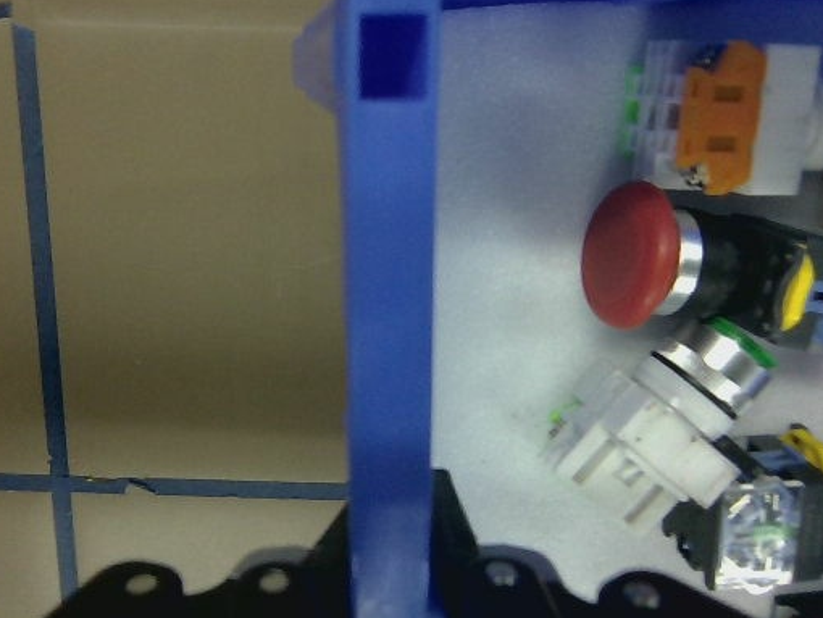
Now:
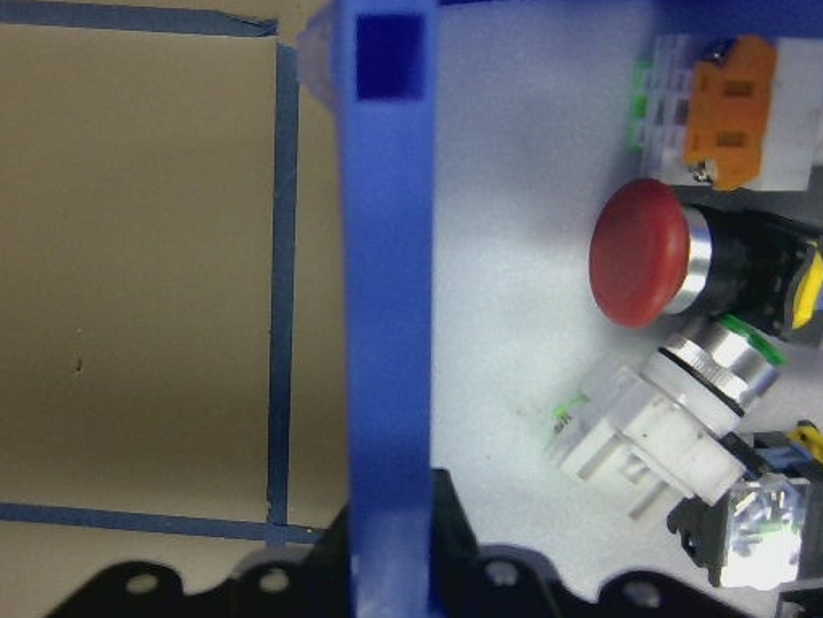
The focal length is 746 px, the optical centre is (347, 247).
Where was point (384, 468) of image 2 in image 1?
moved
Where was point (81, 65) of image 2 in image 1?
out of view
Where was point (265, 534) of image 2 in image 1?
[50, 487]
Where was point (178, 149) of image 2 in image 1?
out of view
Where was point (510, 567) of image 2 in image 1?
on the gripper
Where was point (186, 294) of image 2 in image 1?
out of view
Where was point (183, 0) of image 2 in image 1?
out of view
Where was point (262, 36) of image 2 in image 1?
out of view
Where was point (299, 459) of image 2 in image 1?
[74, 414]
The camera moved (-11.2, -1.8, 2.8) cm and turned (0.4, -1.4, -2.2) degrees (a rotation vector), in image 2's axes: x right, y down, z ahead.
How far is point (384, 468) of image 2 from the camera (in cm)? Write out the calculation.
Match in image 1: it moved, so can't triangulate
Estimated depth ≈ 11.1 cm
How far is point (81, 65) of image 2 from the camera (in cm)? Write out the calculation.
Match in image 1: out of view, so can't triangulate
Estimated depth ≈ 32.3 cm
